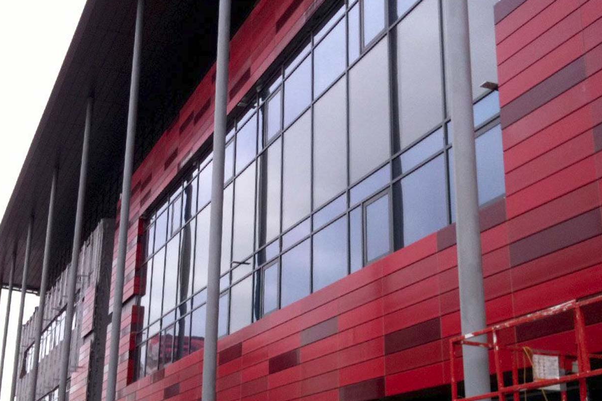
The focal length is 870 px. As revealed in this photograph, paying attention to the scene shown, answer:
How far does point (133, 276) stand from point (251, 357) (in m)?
13.4

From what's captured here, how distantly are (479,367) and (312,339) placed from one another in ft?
29.8

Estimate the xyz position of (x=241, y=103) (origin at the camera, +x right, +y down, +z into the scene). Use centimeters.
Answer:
(-161, -263, 2347)

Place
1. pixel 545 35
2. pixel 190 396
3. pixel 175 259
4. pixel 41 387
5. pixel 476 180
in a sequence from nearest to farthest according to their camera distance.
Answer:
pixel 476 180 → pixel 545 35 → pixel 190 396 → pixel 175 259 → pixel 41 387

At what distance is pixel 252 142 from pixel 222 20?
4380mm

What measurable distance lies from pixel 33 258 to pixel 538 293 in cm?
4697

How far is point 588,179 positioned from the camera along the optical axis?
10375mm

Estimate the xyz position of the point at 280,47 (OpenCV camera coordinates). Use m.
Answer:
(-0.51, -3.76, 21.21)

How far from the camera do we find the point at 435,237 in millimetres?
13632

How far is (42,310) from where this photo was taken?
39.6m

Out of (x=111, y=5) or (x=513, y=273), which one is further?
(x=111, y=5)

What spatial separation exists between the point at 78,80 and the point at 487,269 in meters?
22.0

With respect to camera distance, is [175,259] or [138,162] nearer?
[175,259]

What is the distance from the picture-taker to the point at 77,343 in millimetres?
42306

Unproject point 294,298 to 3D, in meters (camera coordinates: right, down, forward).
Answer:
(-0.14, 2.15, 18.96)

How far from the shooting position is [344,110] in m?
17.9

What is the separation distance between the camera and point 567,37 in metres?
11.1

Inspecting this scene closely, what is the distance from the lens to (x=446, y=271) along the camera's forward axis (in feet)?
43.5

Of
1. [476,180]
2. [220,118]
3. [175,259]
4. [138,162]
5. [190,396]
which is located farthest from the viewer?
[138,162]

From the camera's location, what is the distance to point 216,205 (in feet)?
59.3

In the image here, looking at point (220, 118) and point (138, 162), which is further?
point (138, 162)

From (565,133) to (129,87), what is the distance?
22.5m

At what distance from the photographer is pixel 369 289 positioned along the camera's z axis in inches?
613
